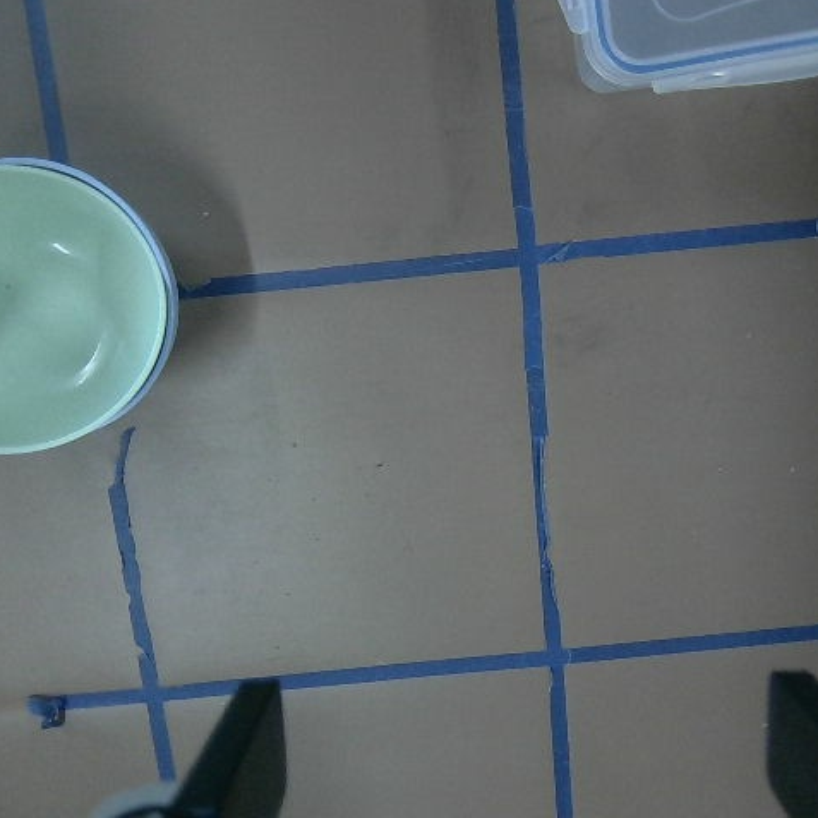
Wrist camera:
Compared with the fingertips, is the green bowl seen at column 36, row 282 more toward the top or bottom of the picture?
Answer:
The green bowl seen at column 36, row 282 is closer to the top edge than the fingertips.
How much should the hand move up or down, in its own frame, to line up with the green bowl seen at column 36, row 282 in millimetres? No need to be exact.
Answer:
Estimate: 94 millimetres up.
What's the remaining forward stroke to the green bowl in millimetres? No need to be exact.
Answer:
Still 277 millimetres.
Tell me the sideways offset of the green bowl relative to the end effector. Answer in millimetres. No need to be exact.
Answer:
Roughly 240 millimetres left for the green bowl.
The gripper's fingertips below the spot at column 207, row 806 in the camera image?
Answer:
No.
